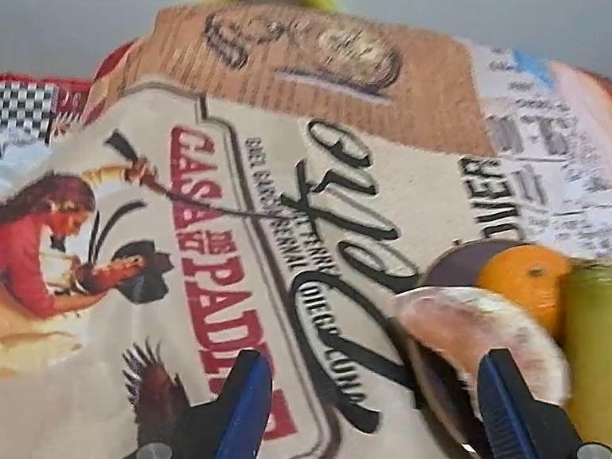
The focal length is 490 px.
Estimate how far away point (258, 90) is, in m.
0.418
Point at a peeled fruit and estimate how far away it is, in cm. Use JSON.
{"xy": [462, 325], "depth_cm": 23.6}
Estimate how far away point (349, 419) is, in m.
0.227
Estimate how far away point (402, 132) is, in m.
0.456
